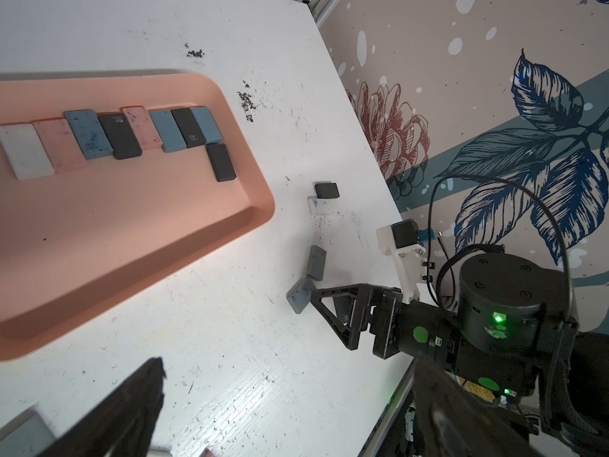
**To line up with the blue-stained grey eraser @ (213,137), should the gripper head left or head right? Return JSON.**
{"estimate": "left"}

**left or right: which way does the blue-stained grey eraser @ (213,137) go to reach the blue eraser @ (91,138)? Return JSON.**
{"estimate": "left"}

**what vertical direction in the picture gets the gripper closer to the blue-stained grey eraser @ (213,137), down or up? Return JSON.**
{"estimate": "up"}

